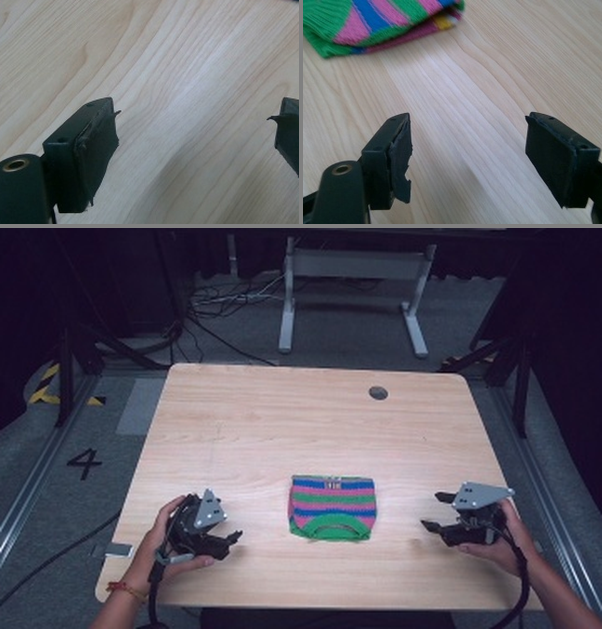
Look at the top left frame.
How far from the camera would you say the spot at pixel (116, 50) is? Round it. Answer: 17 cm
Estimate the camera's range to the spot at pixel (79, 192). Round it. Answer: 7 cm
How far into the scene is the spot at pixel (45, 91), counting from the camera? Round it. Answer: 18 cm
